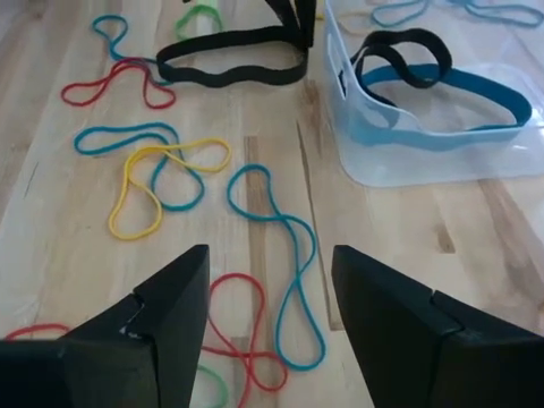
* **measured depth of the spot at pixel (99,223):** 0.249 m
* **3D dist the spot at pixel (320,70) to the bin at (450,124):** 0.120 m
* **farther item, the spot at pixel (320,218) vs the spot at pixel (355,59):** The spot at pixel (355,59)
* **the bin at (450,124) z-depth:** 0.304 m
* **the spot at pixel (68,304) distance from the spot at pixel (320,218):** 0.171 m
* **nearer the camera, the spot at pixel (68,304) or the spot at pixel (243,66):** The spot at pixel (68,304)
